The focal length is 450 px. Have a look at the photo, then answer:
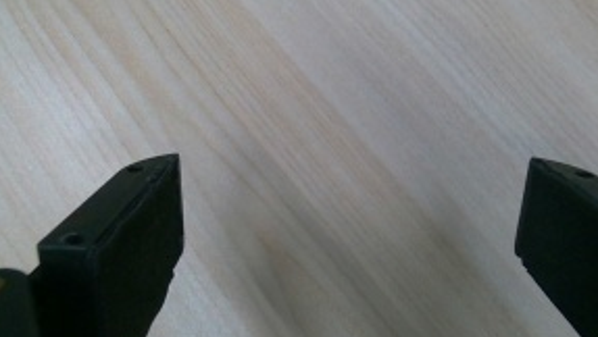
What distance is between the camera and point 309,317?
125 millimetres

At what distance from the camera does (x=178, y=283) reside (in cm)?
12.9

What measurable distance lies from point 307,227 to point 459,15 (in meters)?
0.076

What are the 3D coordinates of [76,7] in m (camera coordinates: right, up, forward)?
(-0.071, 0.051, 0.141)

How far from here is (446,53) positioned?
0.423 feet

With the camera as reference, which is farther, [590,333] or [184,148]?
[184,148]

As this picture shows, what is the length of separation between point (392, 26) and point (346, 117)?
3.1 cm

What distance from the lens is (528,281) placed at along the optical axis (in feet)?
0.397

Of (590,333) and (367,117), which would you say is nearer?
(590,333)

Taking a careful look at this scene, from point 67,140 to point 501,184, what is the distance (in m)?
0.126

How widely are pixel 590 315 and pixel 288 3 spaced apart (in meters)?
0.109

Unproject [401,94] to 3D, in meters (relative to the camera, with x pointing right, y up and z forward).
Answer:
(0.029, 0.021, 0.129)

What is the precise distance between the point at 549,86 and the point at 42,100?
0.150 meters

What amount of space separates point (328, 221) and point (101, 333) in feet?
0.235

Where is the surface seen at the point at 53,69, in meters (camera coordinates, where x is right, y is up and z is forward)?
(-0.076, 0.031, 0.140)

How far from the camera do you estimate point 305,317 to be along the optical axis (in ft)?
0.409

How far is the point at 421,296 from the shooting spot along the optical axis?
12.3cm

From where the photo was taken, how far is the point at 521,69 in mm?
126

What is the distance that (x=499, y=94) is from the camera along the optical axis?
0.414ft

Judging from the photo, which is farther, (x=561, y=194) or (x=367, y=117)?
(x=367, y=117)

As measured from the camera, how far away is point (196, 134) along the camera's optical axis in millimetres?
133
